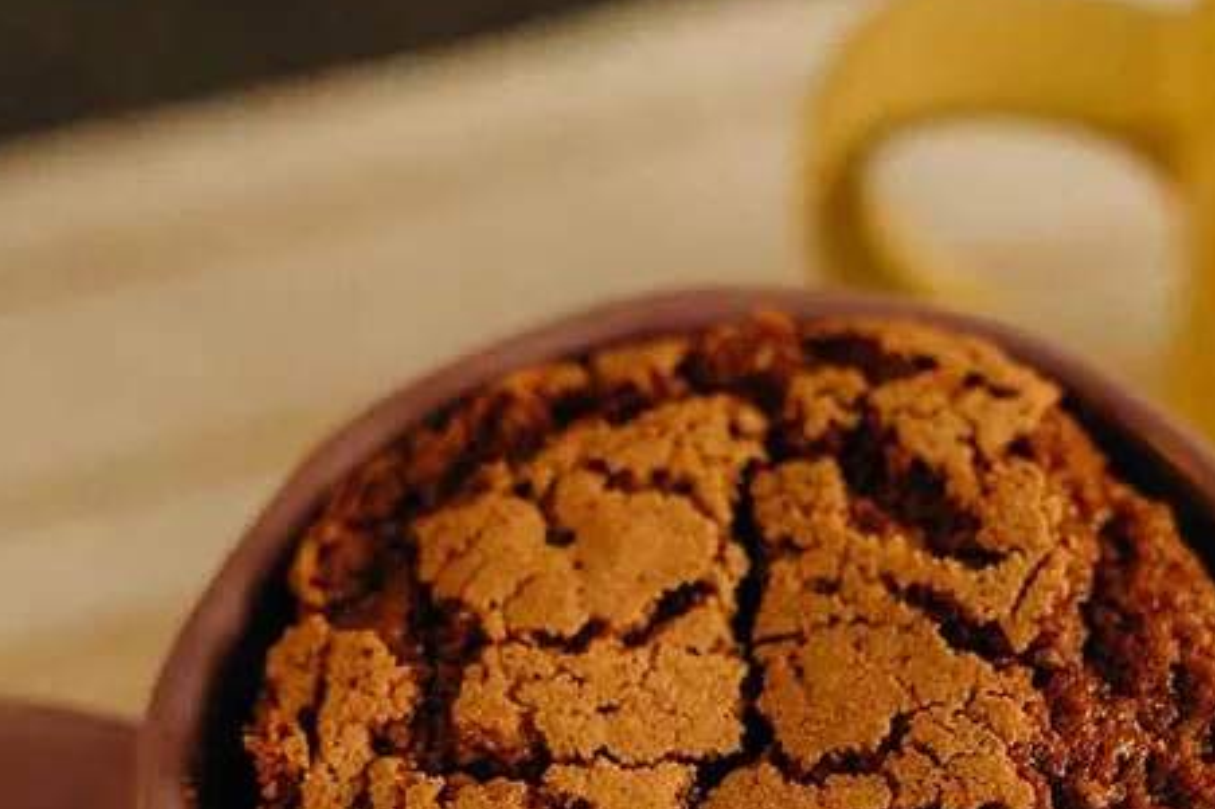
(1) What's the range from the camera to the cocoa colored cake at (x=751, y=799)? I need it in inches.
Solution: 10.2 in
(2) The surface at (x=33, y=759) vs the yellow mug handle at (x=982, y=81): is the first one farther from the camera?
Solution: no
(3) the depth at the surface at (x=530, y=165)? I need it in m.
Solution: 0.405 m
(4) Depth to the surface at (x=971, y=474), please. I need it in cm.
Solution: 26.9 cm
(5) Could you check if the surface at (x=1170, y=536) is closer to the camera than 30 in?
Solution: yes
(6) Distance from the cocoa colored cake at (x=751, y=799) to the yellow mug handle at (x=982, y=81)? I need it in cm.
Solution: 10.5 cm
